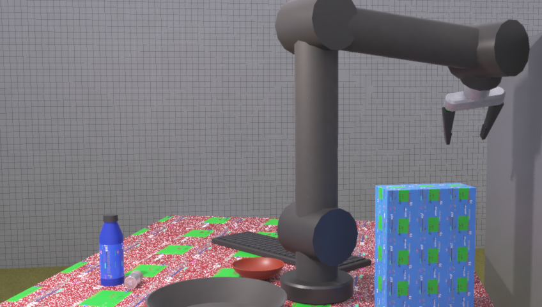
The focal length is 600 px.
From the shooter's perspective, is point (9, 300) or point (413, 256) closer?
point (413, 256)

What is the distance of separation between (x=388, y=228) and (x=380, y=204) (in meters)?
0.049

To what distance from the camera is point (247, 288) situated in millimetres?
1129

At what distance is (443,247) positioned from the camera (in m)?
1.060

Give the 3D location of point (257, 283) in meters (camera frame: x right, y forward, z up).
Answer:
(-0.026, 1.124, -0.242)

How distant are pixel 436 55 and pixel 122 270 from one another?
767 mm

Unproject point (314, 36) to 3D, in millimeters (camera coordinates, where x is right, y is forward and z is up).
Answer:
(78, 1079, 208)

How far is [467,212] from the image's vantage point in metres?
1.061

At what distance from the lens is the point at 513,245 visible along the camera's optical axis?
146.1 centimetres

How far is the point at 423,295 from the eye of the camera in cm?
106.1

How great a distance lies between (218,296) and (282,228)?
179mm

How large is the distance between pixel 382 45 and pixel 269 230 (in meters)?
0.805

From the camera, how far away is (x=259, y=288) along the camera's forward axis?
1.117m

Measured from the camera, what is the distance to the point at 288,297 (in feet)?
3.750

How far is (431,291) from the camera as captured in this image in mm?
1063

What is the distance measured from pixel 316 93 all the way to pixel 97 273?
643 mm

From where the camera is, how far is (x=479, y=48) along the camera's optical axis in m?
1.150

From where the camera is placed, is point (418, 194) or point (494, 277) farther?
point (494, 277)

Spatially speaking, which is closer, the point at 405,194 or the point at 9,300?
the point at 405,194

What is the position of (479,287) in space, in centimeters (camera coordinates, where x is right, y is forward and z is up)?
(42.0, 122.0, -27.0)

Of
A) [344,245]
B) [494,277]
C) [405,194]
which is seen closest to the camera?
[405,194]

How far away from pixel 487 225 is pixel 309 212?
90.5cm

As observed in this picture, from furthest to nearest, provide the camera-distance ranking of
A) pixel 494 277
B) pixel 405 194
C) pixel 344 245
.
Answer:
pixel 494 277
pixel 344 245
pixel 405 194
